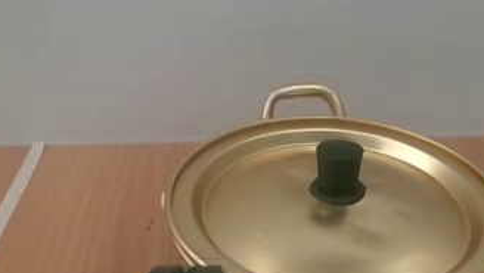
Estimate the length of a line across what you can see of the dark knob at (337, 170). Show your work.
Real span ≈ 3.1 cm
Endpoints: (337, 140), (337, 204)
Span in the image = 204 - 140 = 64 px
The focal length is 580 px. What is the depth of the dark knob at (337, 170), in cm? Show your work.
Depth = focal length * real span / span in the image = 580 * 3.1 / 64 = 28.1 cm
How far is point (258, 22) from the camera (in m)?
0.450
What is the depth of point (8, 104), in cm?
47.4
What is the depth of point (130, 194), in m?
0.430
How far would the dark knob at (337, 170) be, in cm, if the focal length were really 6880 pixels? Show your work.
Depth = focal length * real span / span in the image = 6880 * 3.1 / 64 = 333.2 cm
